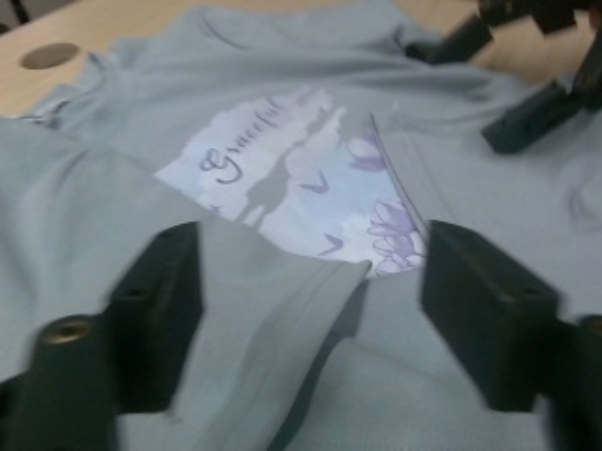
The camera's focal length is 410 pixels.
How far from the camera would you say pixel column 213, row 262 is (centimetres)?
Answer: 18cm
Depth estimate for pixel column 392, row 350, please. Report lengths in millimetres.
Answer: 153mm
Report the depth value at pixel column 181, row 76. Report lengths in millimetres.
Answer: 287mm
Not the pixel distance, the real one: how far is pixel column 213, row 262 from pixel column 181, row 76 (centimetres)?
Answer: 17cm
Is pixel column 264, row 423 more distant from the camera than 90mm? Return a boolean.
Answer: True
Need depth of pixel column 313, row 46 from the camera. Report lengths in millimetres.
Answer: 326mm
